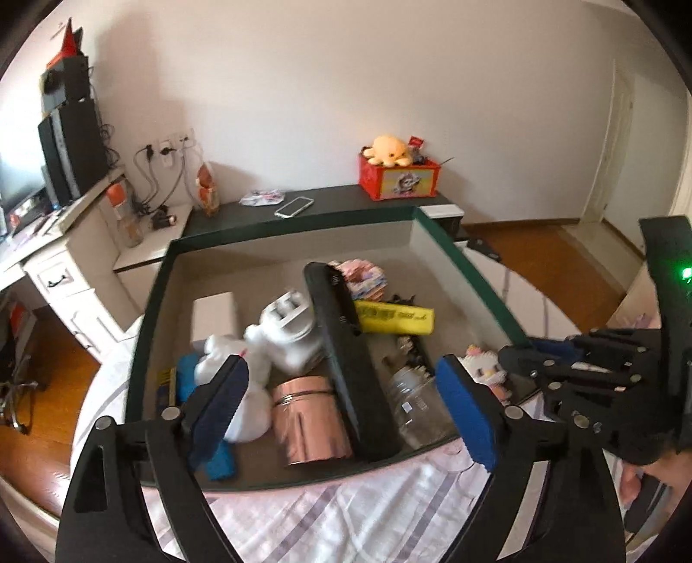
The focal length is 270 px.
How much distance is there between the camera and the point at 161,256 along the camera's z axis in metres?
0.778

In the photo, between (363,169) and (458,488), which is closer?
(458,488)

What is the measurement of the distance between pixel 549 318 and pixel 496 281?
0.262ft

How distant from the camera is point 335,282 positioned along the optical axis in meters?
0.199

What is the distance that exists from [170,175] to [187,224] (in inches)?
9.62

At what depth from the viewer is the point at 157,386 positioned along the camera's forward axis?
0.155m

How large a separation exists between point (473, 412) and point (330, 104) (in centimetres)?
118.4

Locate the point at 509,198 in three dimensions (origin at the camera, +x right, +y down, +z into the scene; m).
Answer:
(1.214, -0.614, 1.551)

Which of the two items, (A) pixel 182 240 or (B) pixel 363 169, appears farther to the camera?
(B) pixel 363 169

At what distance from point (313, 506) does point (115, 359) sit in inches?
9.00

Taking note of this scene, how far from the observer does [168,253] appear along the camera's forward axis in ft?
0.741

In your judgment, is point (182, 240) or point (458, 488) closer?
point (458, 488)

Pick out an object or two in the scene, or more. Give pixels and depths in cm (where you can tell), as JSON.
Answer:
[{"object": "white desk", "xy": [74, 256]}, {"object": "dark-rimmed box", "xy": [472, 273], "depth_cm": 21.0}, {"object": "long black remote", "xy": [350, 360], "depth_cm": 16.1}, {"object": "clear glass jar", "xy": [411, 399]}, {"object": "red toy box", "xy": [400, 178], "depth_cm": 104.5}, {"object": "white plush toy", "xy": [214, 361], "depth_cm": 14.8}]

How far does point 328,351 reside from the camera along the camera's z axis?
0.163 m

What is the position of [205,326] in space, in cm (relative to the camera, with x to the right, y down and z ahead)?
(-11.1, 3.4, 19.9)

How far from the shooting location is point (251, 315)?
237mm

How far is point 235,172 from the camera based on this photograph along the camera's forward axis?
40.38 inches

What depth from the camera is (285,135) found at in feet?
3.227
